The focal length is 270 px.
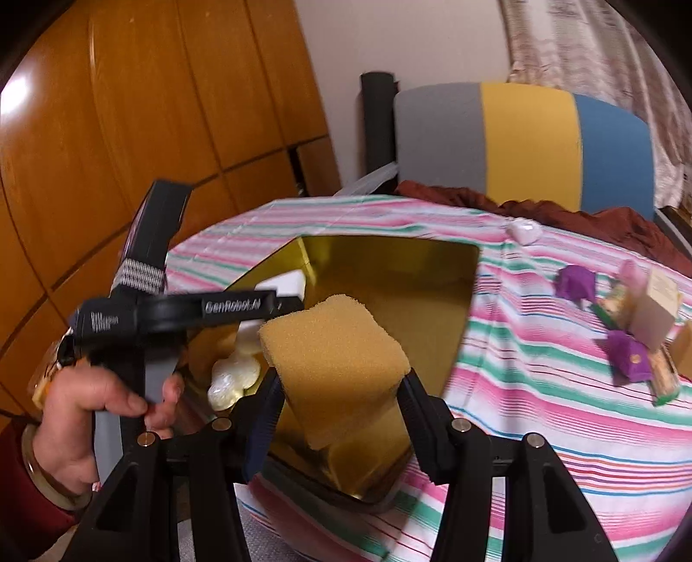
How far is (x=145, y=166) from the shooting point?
1.999ft

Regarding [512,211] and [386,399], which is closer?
[386,399]

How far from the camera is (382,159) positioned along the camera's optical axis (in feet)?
3.54

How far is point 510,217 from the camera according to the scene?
0.41m

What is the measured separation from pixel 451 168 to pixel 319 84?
0.94 meters

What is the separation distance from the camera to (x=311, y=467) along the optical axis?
6.89 inches

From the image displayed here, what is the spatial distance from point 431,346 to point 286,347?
0.17 metres

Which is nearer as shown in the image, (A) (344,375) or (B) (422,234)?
(A) (344,375)

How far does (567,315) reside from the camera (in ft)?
0.70

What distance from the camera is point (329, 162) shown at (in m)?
1.37

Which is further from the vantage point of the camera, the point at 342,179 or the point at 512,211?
the point at 342,179

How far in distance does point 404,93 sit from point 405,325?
1.08 metres

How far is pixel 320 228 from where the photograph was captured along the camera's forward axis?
539mm

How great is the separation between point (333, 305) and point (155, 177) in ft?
2.97

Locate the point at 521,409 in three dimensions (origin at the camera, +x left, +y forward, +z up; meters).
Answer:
(-0.143, 0.160, -0.084)

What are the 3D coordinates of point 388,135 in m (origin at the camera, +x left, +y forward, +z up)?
(-0.220, 1.011, 0.749)

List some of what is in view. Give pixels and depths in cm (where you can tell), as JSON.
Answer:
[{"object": "cream box", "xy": [658, 307]}, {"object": "yellow-brown sponge", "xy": [333, 350], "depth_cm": 11.4}]

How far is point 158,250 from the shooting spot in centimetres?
12.6
